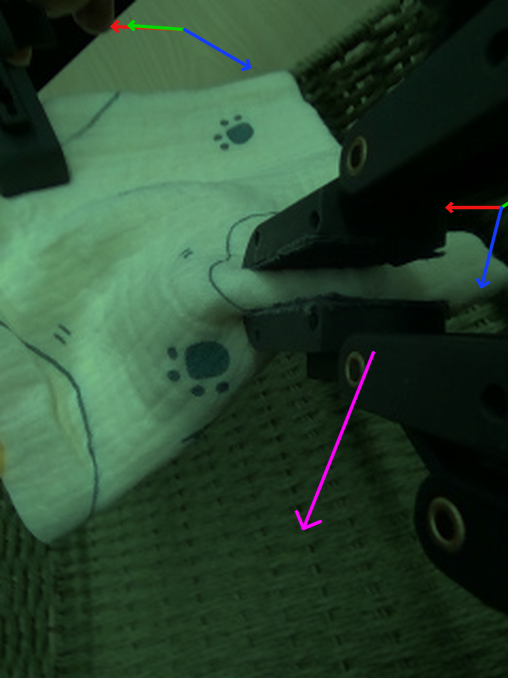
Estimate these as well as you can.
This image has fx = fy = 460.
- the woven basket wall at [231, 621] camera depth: 25.6 centimeters
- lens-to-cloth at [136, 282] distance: 11.2 centimeters
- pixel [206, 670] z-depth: 25.3 centimeters
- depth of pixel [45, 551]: 32.7 centimeters
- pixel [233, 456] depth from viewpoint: 29.0 centimeters
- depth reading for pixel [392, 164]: 6.1 centimeters
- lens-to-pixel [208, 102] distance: 18.0 centimeters
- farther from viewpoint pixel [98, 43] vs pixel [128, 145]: pixel [98, 43]
